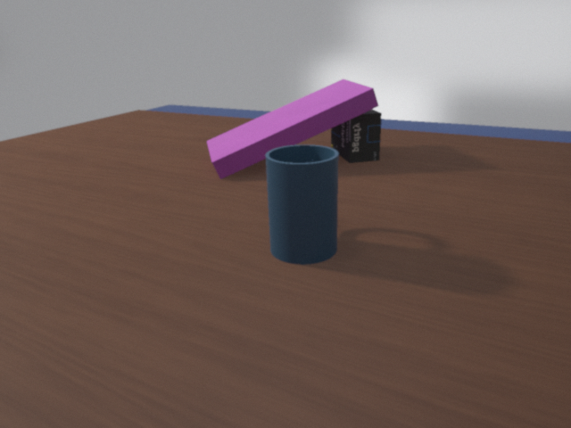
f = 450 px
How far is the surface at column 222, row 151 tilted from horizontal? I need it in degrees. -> 20°.
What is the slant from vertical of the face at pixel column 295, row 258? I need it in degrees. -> 0°.
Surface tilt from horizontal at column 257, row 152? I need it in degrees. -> 90°.
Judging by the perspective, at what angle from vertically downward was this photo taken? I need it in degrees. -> 67°.
